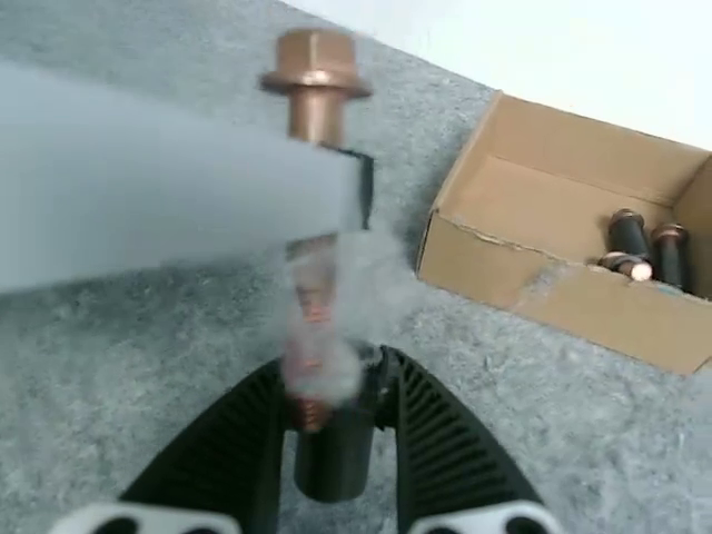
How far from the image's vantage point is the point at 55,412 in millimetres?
207

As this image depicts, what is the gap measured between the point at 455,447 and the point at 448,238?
0.169 m

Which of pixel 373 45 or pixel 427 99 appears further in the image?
pixel 373 45

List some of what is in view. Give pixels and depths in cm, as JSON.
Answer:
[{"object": "short black cylindrical sleeve", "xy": [332, 461], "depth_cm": 12.0}]

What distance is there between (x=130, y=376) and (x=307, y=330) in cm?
14.8

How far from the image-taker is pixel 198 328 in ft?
0.799

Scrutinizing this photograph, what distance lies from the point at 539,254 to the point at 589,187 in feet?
0.514

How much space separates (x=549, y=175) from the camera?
1.209 feet

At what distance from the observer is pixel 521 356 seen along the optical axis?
0.823 feet

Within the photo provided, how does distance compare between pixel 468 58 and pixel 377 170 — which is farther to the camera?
pixel 468 58

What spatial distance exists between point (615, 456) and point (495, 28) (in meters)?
0.371

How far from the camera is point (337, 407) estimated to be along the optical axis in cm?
11.2

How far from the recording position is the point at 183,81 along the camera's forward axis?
1.365 feet

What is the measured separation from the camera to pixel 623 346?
0.840ft

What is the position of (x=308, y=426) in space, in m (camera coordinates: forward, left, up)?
(0.114, 0.014, -0.036)

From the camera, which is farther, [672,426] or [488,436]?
[672,426]

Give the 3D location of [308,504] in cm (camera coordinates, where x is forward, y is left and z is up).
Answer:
(19.1, 2.3, -9.0)

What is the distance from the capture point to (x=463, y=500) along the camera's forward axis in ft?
0.264
